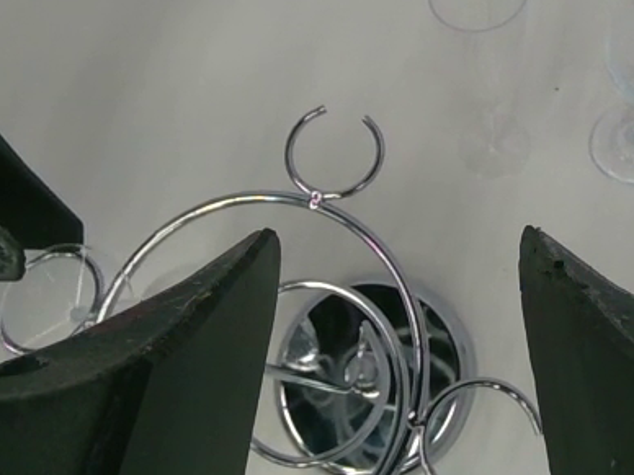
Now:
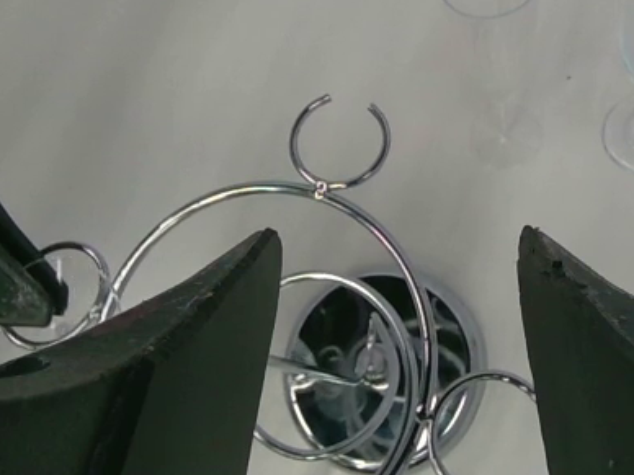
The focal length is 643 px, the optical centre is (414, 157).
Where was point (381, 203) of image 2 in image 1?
[374, 211]
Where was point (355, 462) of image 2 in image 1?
[345, 470]
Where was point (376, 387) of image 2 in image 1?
[367, 395]
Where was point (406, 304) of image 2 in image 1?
[397, 313]
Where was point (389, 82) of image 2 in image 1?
[380, 92]
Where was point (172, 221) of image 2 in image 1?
[168, 229]
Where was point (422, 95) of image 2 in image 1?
[413, 105]
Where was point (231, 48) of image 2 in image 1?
[223, 58]
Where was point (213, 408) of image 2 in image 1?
on the gripper
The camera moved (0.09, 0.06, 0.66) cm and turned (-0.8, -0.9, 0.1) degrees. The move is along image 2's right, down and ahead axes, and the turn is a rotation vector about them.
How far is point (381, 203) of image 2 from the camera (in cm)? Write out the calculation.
In image 1: (374, 211)
Lens distortion: small
Corrected for the turn = (374, 211) rotated by (0.8, 0.9, -0.1) degrees = (384, 202)
Disparity in x = 384 − 381 = 3 px, too small to triangulate
Estimated depth ≈ 52.0 cm
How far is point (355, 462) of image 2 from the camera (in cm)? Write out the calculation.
In image 1: (345, 470)
Lens distortion: small
Corrected for the turn = (345, 470) rotated by (0.8, 0.9, -0.1) degrees = (356, 459)
Disparity in y = 459 − 462 = -3 px, too small to triangulate
Estimated depth ≈ 43.6 cm
